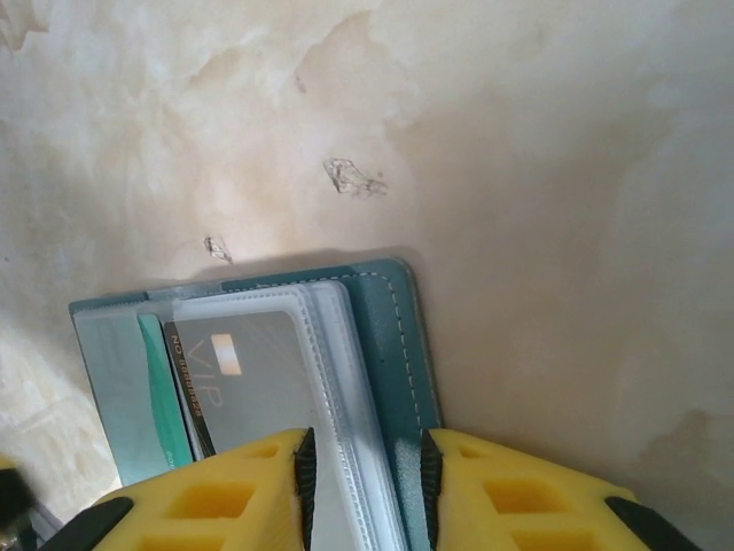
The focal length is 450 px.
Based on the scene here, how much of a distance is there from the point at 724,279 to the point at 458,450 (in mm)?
48

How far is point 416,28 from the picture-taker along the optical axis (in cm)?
7.9

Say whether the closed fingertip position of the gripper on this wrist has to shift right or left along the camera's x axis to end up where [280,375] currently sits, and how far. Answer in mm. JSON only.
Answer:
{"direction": "left", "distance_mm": 21}

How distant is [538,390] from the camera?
8.2 centimetres

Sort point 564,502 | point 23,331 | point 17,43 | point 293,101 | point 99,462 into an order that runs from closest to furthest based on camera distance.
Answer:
point 564,502
point 293,101
point 17,43
point 99,462
point 23,331

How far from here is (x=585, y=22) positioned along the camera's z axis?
64 millimetres

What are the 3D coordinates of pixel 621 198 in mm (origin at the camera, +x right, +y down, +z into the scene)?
(38, -12, 67)

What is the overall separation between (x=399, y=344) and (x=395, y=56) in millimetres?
55

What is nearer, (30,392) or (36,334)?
(36,334)

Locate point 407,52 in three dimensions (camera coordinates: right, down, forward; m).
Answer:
(0.007, -0.041, 0.081)

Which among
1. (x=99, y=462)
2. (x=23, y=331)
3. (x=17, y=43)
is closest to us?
(x=17, y=43)

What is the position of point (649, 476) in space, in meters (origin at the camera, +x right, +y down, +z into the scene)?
(0.047, 0.032, 0.074)

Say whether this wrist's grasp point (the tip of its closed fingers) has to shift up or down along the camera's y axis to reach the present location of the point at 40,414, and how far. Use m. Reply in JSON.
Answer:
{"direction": "down", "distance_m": 0.044}

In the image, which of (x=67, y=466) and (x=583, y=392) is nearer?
(x=583, y=392)

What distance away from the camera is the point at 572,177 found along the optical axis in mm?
70

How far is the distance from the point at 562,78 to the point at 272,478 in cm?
7.5

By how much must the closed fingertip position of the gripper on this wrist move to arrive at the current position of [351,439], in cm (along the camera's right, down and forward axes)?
(-0.4, 0.0, 0.6)

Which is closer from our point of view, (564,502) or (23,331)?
(564,502)

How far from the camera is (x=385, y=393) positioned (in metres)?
0.096

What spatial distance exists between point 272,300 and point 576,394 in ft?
0.211

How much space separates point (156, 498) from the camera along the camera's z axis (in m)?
0.063

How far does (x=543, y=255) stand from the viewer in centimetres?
7.6

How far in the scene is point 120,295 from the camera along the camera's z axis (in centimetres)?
16.7

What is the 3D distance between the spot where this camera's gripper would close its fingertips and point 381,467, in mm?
8

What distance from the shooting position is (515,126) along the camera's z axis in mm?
73
